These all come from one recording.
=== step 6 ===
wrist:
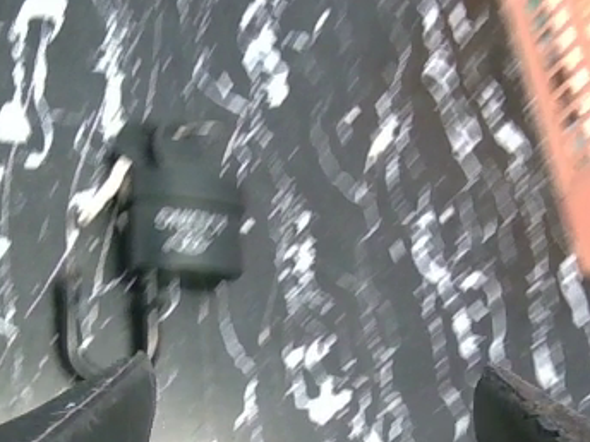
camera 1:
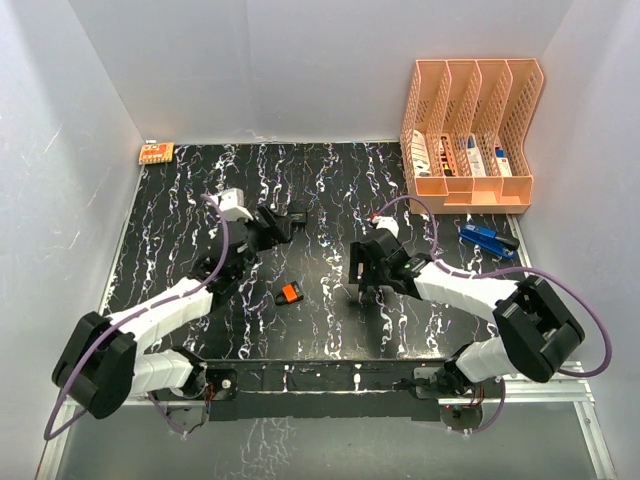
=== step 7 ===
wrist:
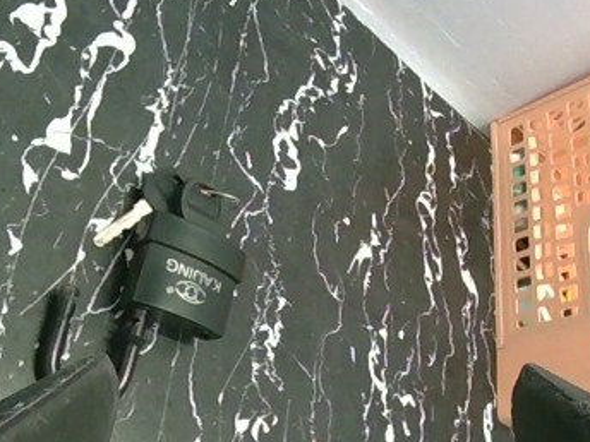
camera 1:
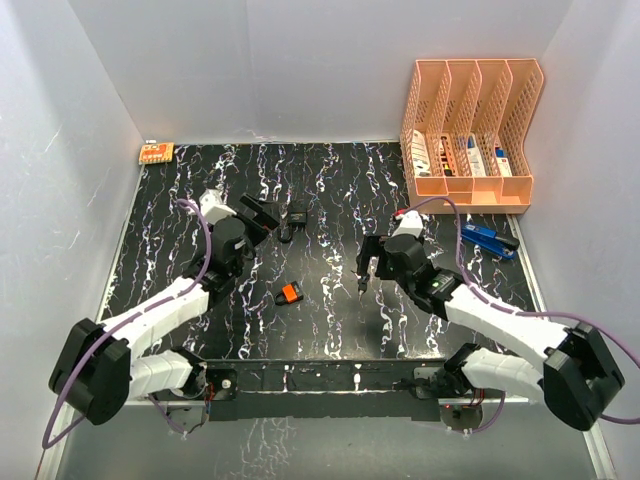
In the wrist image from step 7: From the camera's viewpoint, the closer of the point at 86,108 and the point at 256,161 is the point at 86,108.
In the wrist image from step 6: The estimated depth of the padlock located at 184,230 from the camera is 30.5cm.
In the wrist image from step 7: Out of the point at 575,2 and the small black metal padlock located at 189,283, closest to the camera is the small black metal padlock located at 189,283.
